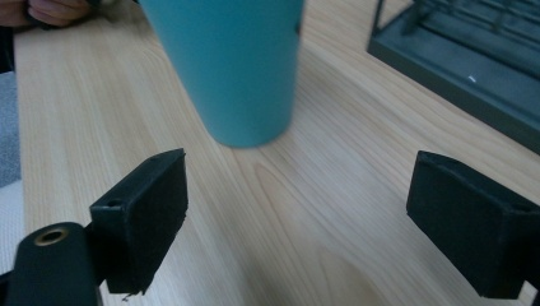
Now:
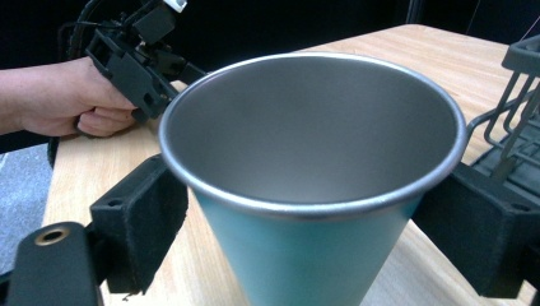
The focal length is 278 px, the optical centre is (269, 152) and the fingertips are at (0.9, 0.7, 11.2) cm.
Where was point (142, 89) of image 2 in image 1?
out of view
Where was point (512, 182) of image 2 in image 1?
[423, 27]
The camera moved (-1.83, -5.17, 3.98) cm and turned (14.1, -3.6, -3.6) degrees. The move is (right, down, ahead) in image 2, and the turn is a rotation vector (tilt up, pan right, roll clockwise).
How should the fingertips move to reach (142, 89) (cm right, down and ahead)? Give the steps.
Match in image 1: out of view, so can't triangulate
Depth ≈ 22.5 cm
Right of the camera = (x − centre x) × depth ÷ focal length = (142 − 269) × 22.5 ÷ 278 = -10.3 cm
Down from the camera = (y − centre y) × depth ÷ focal length = (89 − 152) × 22.5 ÷ 278 = -5.1 cm
From the fingertips = (right, down, depth) − fingertips = (-10.3, -5.1, 22.5) − (0.9, 0.7, 11.2) = (-11.2, -5.8, 11.3) cm
Between the fingers? no
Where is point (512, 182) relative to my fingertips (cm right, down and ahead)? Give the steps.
Match in image 1: (423, 27)
Lens distortion: small
Corrected for the turn = (423, 27) rotated by (-14.1, 3.6, 3.6) degrees = (440, 109)
Parallax in y = 109 − 182 = -73 px
Pixels from centre = 109 − 152 = -43 px
Depth = (focal length × move down − pixels from centre × move ahead) ÷ parallax = (278 × (-5.17) − (-43) × 3.98) ÷ (-73) = (-1437.26 − (-171.14)) ÷ (-73) = -1266.12 ÷ (-73) = 17.3 cm
Right of the camera ≈ 15.3 cm
Down from the camera ≈ 1.9 cm
From the fingertips = (right, down, depth) − fingertips = (15.3, 1.9, 17.3) − (0.9, 0.7, 11.2) = (14.4, 1.2, 6.1) cm
Between the fingers? no
